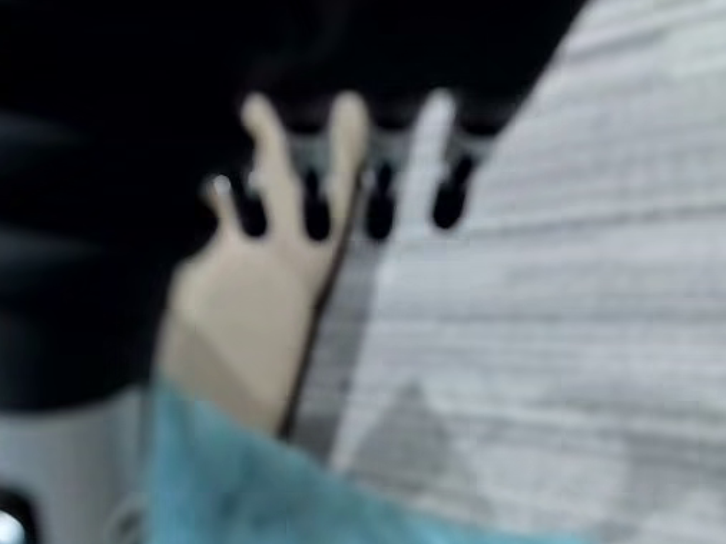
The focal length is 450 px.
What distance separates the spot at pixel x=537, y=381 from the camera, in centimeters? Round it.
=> 41 centimeters, roughly.
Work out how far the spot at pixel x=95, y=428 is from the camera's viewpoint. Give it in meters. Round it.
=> Approximately 0.09 meters.
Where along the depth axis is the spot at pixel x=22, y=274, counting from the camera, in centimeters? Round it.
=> About 6 centimeters from the camera.
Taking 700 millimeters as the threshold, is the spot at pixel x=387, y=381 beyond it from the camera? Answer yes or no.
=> No
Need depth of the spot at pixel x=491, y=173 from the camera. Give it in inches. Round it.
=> 21 inches.
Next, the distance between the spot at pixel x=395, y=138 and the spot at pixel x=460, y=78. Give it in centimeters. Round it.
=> About 4 centimeters.
